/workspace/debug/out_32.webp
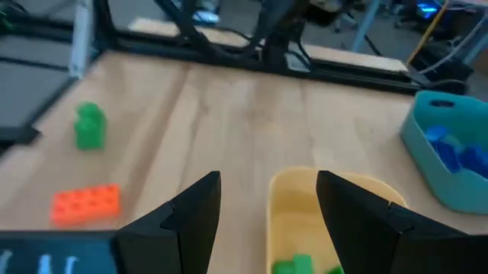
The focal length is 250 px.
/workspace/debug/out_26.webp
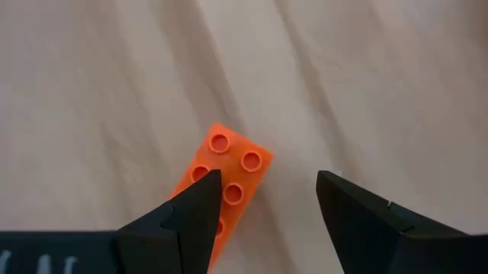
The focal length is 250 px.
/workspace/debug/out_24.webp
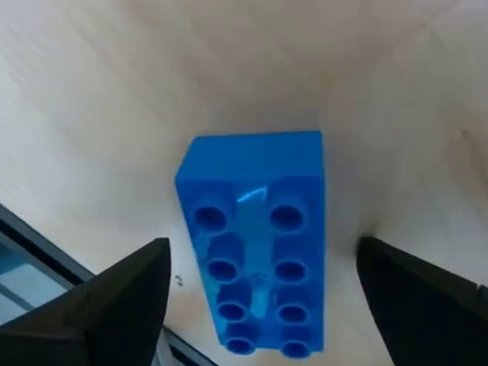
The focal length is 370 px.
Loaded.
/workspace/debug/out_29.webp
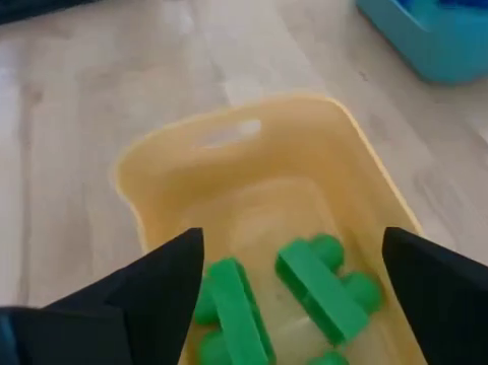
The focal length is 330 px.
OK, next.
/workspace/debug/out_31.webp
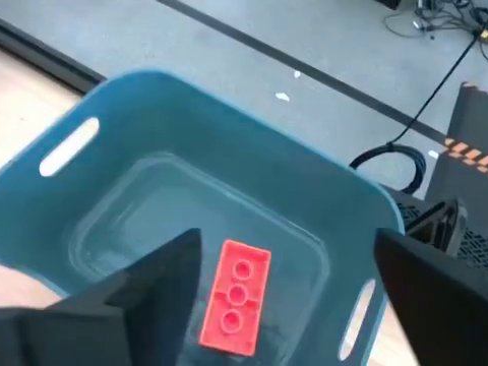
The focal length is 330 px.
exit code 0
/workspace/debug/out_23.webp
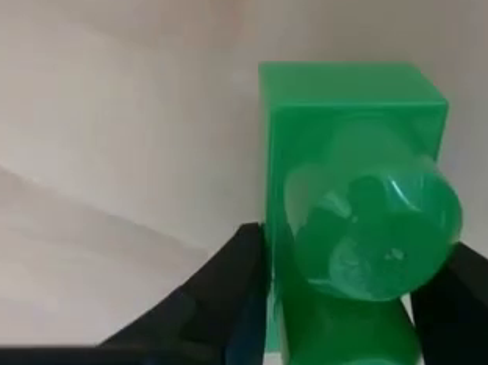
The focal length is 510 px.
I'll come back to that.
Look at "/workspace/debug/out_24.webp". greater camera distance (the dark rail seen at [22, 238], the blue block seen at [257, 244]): the dark rail
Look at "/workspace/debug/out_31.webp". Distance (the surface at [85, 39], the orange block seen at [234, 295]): 1530 millimetres
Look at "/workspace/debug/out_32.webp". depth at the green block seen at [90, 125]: 316 millimetres
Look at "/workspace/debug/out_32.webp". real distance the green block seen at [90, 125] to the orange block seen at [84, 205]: 110 millimetres
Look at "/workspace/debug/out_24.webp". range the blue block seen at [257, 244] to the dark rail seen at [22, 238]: 72 millimetres
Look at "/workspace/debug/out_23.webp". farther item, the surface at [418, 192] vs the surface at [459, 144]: the surface at [459, 144]
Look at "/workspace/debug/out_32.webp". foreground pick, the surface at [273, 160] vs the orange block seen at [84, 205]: the orange block seen at [84, 205]
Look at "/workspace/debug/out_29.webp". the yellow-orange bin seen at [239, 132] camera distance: 209 millimetres
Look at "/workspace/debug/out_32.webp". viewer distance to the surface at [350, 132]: 431 millimetres
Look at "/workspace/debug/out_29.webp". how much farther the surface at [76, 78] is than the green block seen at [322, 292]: 168 millimetres
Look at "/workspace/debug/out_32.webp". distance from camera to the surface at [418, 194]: 354 millimetres
